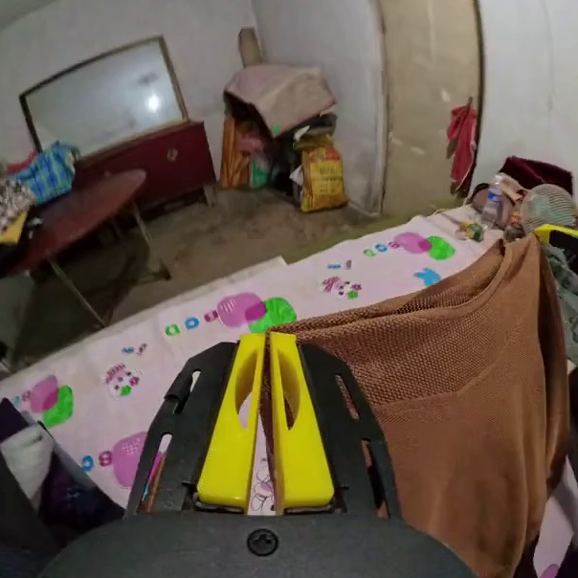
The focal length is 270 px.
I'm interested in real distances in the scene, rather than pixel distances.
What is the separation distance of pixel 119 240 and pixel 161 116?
1.574 metres

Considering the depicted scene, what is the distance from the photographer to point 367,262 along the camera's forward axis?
935mm

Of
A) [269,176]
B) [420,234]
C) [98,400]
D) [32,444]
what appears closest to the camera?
[32,444]

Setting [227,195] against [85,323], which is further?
[227,195]

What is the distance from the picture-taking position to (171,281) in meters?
2.172

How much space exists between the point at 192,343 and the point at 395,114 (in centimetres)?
233.8

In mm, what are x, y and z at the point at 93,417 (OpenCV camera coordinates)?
(-539, 338, 558)

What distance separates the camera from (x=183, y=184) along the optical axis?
111.37 inches

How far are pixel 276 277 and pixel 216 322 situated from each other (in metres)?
0.252

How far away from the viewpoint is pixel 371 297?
2.692 feet

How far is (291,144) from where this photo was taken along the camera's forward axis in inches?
97.94

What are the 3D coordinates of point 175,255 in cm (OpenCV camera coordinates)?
(-107.5, -35.3, 245.6)

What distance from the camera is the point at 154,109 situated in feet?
8.513

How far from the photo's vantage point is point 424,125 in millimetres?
1766

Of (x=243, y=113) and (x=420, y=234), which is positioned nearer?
(x=420, y=234)

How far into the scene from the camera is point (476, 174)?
151.4cm

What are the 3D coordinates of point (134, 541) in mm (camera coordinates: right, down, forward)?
(-31, 50, 33)

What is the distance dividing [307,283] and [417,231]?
1.866 feet

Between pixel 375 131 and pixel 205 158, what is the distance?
179.8cm

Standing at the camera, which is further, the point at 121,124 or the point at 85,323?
the point at 121,124

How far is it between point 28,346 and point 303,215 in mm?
3012

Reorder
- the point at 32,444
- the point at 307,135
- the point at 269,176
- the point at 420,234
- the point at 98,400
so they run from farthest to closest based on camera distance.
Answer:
the point at 269,176
the point at 307,135
the point at 420,234
the point at 98,400
the point at 32,444

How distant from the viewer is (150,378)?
0.647 m
